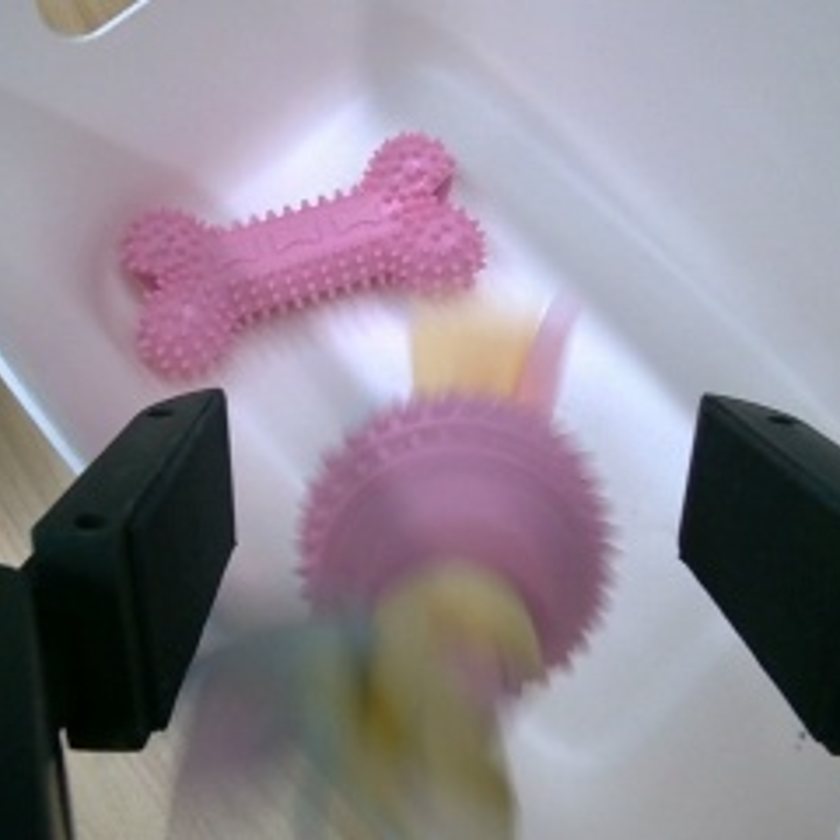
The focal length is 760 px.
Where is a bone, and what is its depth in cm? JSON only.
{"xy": [306, 253], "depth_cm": 24.2}
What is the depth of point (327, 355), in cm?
26.2
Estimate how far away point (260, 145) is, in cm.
27.1
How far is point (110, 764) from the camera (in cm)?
23.6
